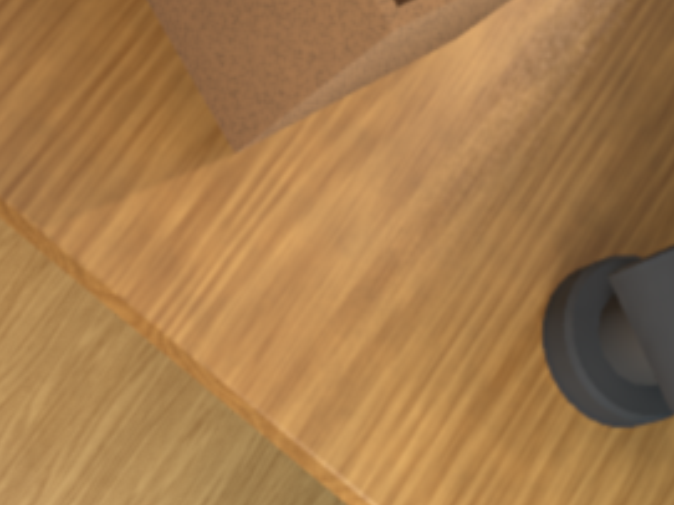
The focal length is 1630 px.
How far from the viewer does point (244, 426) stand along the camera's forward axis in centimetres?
169.6

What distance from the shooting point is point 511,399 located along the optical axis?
1.111m

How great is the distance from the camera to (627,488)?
1.134m

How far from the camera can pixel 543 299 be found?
3.747 feet

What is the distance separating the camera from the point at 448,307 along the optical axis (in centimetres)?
110.7

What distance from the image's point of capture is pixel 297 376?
3.425 feet
